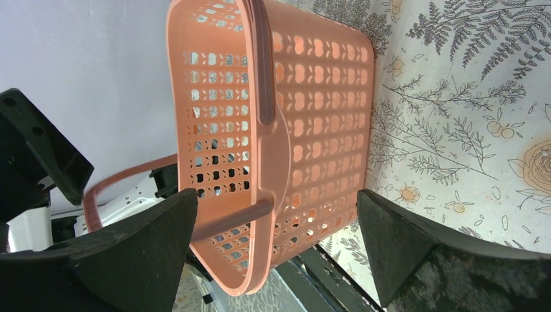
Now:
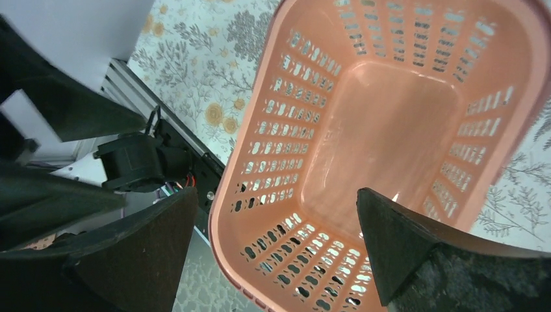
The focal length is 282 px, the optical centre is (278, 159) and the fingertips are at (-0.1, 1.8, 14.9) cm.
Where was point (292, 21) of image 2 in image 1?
[179, 47]
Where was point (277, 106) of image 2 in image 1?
[204, 110]
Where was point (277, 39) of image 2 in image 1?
[173, 65]
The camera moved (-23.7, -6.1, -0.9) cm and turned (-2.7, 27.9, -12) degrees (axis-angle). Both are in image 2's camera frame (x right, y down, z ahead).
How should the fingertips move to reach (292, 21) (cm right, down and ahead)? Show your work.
In image 1: (179, 47)
Lens distortion: small
Without the rotation = (179, 47) rotated by (2.7, -27.9, 12) degrees = (12, -56)
Disparity in x = 12 - 292 = -280 px
Pixels from centre = 12 - 278 = -266 px
Depth = (focal length × move right - pixels from centre × move ahead) / disparity = (282 × (-23.7) - (-266) × (-0.9)) / (-280) = (-6683.4 - 239.4) / (-280) = -6922.8 / (-280) = 24.7 cm
Right of the camera = (x - centre x) × depth / focal length = (292 - 278) × 24.7 / 282 = 1.2 cm
Down from the camera = (y - centre y) × depth / focal length = (21 - 159) × 24.7 / 282 = -12.1 cm
From the fingertips = (right, down, depth) - fingertips = (1.2, -12.1, 24.7) - (-0.1, 1.8, 14.9) = (1.3, -13.9, 9.8) cm
Between the fingers? no
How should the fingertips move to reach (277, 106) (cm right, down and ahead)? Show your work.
In image 1: (204, 110)
Lens distortion: small
Without the rotation = (204, 110) rotated by (2.7, -27.9, 12) degrees = (37, 43)
Disparity in x = 37 - 277 = -240 px
Pixels from centre = 37 - 278 = -241 px
Depth = (focal length × move right - pixels from centre × move ahead) / disparity = (282 × (-23.7) - (-241) × (-0.9)) / (-240) = (-6683.4 - 216.9) / (-240) = -6900.3 / (-240) = 28.8 cm
Right of the camera = (x - centre x) × depth / focal length = (277 - 278) × 28.8 / 282 = -0.1 cm
Down from the camera = (y - centre y) × depth / focal length = (106 - 159) × 28.8 / 282 = -5.4 cm
From the fingertips = (right, down, depth) - fingertips = (-0.1, -5.4, 28.8) - (-0.1, 1.8, 14.9) = (0.0, -7.2, 13.9) cm
Between the fingers? no
